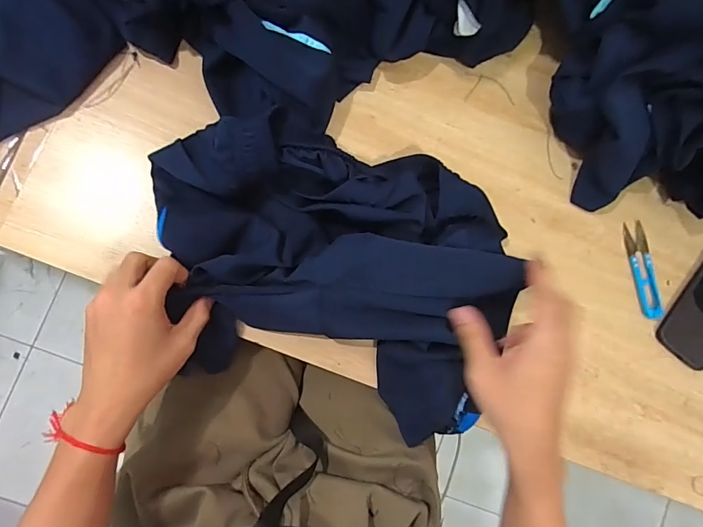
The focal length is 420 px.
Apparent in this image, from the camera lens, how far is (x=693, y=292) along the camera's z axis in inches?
22.84

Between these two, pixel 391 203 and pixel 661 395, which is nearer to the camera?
pixel 391 203

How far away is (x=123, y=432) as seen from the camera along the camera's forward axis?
1.080ft

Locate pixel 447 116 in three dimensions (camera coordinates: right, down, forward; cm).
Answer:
(11.4, -17.6, 51.2)

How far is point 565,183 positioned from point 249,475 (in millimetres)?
505

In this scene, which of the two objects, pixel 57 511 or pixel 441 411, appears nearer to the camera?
pixel 57 511

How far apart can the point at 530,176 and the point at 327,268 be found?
292mm

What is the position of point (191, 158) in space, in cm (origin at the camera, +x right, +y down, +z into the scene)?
(-16.5, -10.8, 42.8)

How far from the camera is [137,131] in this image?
1.492ft

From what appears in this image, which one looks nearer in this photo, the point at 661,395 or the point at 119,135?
the point at 119,135

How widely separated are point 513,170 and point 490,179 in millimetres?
33

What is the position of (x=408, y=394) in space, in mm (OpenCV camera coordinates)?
(64, 147, 469)

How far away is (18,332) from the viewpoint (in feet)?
3.794

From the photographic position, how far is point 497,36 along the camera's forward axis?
19.03 inches

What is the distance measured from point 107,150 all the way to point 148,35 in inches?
5.06

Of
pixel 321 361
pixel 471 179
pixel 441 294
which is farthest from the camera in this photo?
pixel 471 179

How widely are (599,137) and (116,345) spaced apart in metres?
0.543

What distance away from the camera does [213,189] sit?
1.382 feet

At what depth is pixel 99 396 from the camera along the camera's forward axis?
12.79 inches

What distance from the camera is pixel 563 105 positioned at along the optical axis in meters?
0.486

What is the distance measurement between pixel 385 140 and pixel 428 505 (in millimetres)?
436

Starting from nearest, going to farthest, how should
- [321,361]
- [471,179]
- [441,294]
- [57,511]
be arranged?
1. [57,511]
2. [441,294]
3. [321,361]
4. [471,179]

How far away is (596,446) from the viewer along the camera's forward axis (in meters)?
0.512
